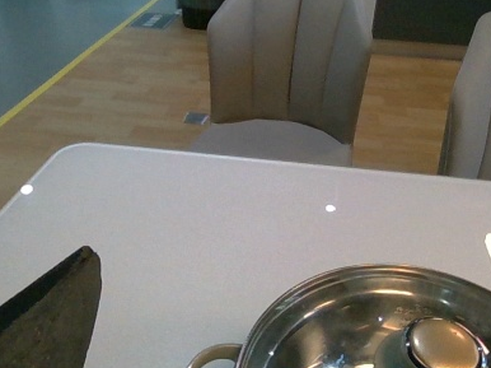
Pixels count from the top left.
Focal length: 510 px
**Question:** What's the along-axis gap between the gripper tips and the pot at pixel column 377, row 362? Don't use digits.
**Answer:** Twelve centimetres

**Question:** How far do you have to raise or lower the gripper, in its own frame, to point straight at the pot at pixel column 377, row 362? Don't use digits.
**Answer:** Down eighteen centimetres

**Question:** what's the side-to-side gap from the fingers to the pot at pixel column 377, row 362
Don't use digits.
**Answer:** Right six centimetres

